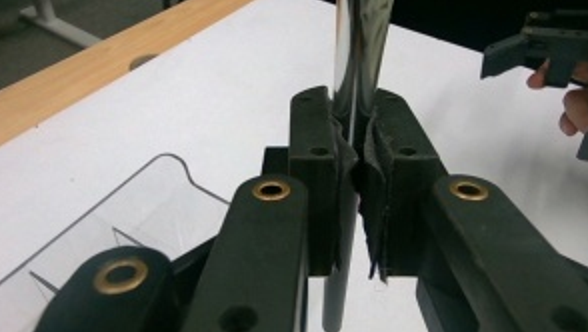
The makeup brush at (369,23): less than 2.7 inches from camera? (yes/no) no
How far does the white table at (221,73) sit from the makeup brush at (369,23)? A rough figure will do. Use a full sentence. The distance separating the makeup brush at (369,23) and the white table at (221,73) is roughly 16 inches.
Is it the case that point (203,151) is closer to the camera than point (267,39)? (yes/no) yes
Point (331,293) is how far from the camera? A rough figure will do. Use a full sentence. From the look of it, point (331,293) is 5 inches from the camera.
